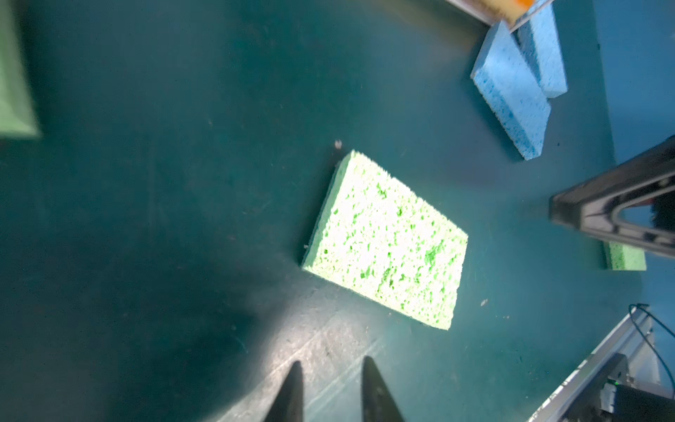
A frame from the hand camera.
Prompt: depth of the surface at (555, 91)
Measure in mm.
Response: 294 millimeters.

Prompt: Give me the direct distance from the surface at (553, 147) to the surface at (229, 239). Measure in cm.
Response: 40.1 centimeters.

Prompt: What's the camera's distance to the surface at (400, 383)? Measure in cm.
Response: 16.2 centimeters.

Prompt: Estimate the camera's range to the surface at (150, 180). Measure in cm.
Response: 10.4 centimeters.

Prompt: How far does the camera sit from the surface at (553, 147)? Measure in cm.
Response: 30.6 centimeters.

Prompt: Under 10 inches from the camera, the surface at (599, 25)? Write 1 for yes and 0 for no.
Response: 0

